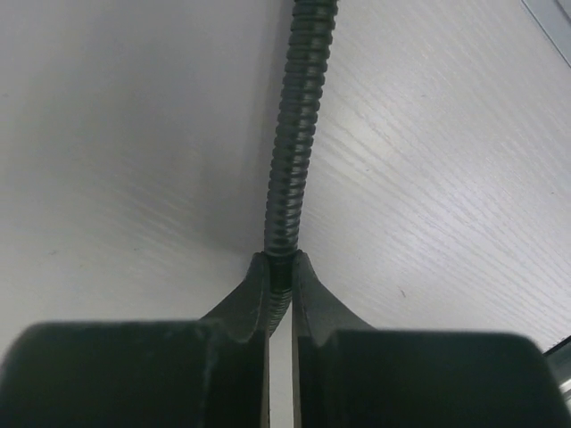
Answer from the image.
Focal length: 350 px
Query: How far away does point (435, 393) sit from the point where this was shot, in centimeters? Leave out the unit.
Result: 3.1
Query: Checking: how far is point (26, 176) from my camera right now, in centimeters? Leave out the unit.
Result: 12.7
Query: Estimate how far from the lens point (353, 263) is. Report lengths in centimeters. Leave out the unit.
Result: 16.0
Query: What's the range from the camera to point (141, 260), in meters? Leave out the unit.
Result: 0.148
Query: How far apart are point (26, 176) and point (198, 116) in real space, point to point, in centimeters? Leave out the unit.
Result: 6.8
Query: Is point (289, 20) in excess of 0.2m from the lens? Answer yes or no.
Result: No.
